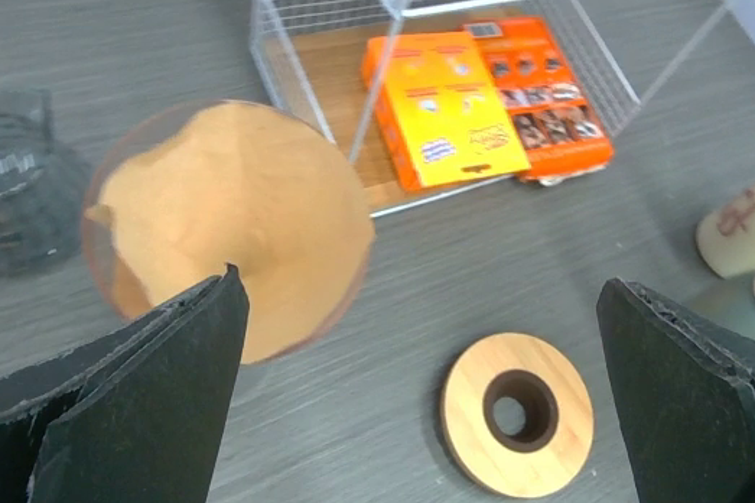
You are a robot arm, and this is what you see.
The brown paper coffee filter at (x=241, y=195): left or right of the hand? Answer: left
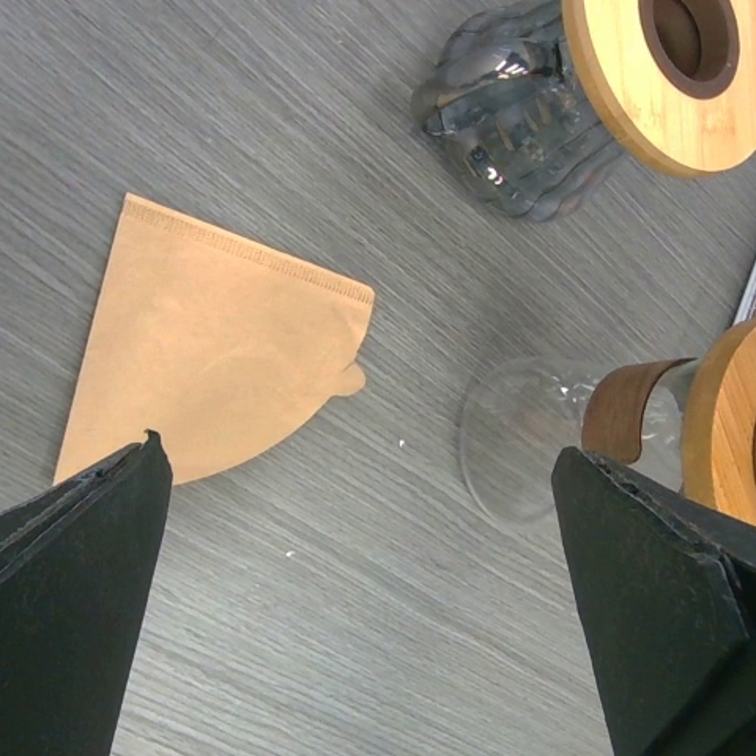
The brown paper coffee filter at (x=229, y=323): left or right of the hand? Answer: left
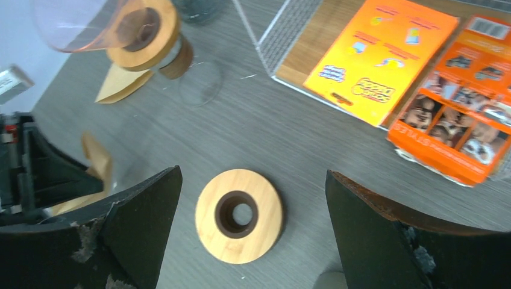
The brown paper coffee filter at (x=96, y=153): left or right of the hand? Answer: left
